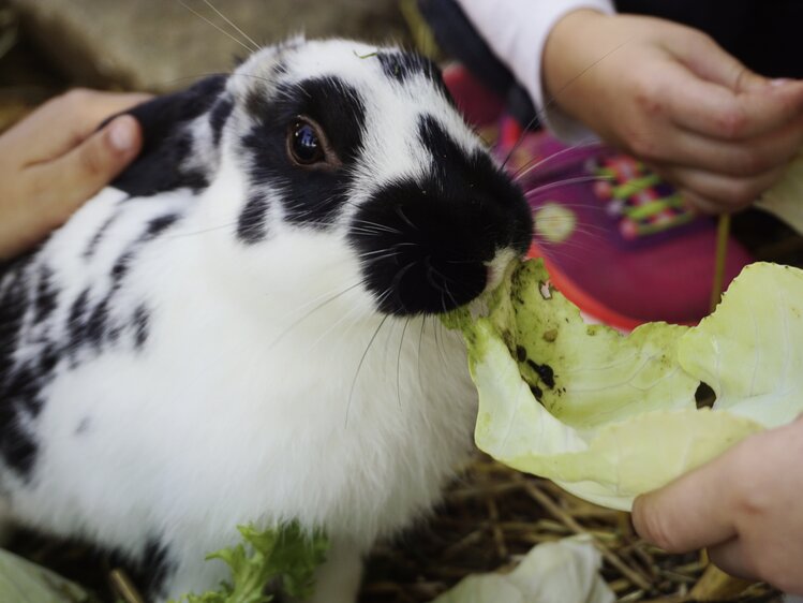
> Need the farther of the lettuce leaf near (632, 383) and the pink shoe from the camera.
pink shoe
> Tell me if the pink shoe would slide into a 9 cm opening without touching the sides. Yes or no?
yes
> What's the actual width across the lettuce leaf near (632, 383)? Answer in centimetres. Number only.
8.9
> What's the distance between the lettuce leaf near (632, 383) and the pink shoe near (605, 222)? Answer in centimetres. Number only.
20.5
